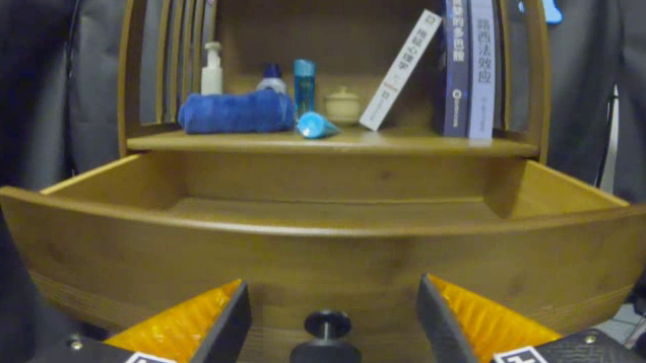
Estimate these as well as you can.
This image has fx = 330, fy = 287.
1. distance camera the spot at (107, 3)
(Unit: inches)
23.1 inches.
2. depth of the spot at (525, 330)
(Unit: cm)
9.3 centimeters.
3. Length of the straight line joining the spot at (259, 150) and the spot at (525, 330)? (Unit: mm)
341 millimeters.
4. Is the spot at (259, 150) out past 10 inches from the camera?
Yes.
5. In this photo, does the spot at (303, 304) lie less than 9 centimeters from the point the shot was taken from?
No.
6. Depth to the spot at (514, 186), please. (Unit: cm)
40.1 centimeters.
